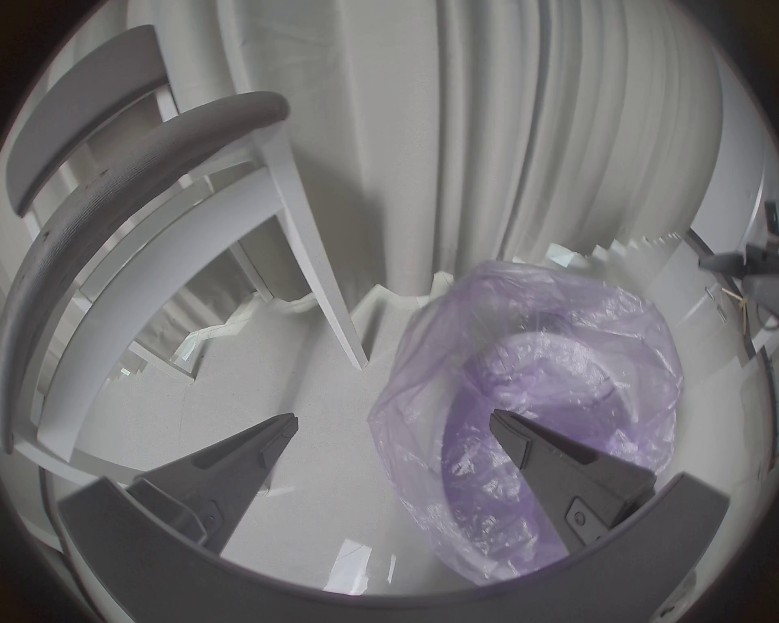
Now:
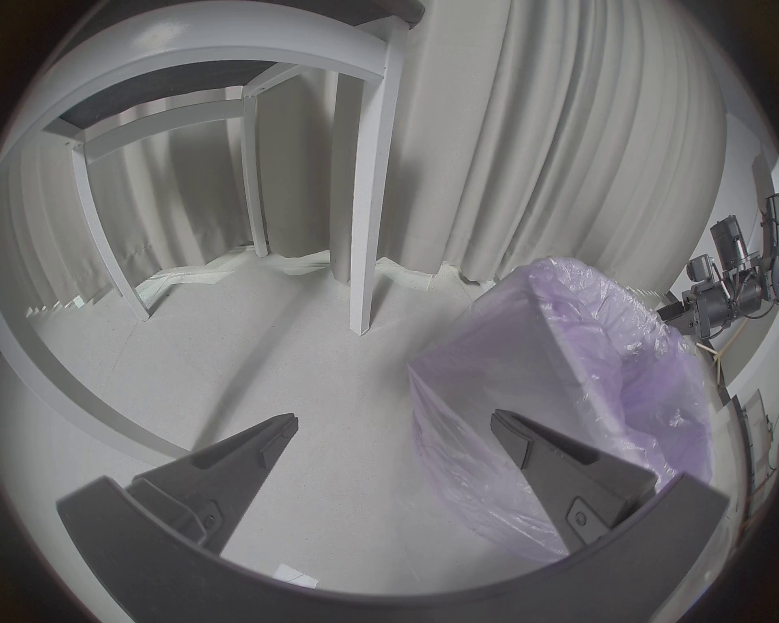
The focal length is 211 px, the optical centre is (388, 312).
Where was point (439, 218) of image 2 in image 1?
[414, 245]
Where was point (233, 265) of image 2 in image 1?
[247, 314]
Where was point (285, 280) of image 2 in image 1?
[294, 322]
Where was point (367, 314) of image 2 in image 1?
[359, 351]
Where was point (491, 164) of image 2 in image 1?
[459, 172]
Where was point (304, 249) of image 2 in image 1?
[299, 292]
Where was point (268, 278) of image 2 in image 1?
[279, 322]
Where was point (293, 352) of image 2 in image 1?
[313, 393]
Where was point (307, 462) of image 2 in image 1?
[337, 476]
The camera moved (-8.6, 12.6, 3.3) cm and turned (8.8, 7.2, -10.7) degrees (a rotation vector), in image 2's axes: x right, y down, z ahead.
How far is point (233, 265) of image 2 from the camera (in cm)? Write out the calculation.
In image 1: (247, 314)
Lens distortion: too large to triangulate
Depth ≈ 47.9 cm
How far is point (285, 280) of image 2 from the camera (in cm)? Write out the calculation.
In image 1: (294, 322)
Lens distortion: small
Corrected for the turn = (294, 322) rotated by (-8.8, -7.2, 10.7) degrees = (255, 335)
Shift in y = 335 - 280 = 55 px
Pixels from centre = 335 - 312 = 23 px
Depth = (focal length * move down - pixels from centre * move ahead) / shift = (211 * 12.6 - 23 * 3.3) / 55 = (2658.6 - 75.9) / 55 = 2582.7 / 55 = 47.0 cm
